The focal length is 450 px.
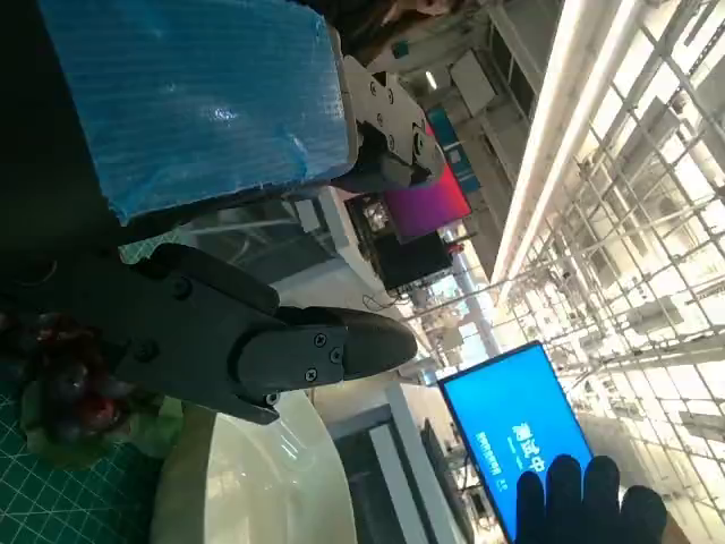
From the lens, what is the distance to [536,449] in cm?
135.2

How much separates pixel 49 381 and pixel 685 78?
3718 millimetres

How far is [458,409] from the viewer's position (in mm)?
1433

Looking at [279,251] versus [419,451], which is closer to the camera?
[419,451]

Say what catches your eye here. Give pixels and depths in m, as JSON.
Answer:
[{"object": "grapes", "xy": [56, 373], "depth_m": 0.208}, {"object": "blue screen", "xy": [509, 419], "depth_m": 1.389}, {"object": "plate", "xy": [262, 475], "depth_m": 0.392}]

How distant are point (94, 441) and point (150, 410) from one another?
0.095 ft

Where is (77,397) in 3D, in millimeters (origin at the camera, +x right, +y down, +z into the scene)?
(-135, 58, 210)

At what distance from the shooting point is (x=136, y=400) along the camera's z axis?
9.29 inches

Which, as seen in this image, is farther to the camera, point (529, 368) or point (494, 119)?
point (494, 119)

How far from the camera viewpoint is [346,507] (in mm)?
432

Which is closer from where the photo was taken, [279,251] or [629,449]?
[279,251]

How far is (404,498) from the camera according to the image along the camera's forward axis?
1301 mm

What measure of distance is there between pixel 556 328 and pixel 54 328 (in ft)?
19.115

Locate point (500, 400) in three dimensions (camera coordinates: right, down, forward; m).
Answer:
(0.442, 0.399, 1.407)

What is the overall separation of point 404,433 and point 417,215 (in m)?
1.053

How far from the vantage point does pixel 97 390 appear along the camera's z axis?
216mm

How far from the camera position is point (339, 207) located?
1764 millimetres

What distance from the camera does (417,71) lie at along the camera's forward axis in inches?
195.94
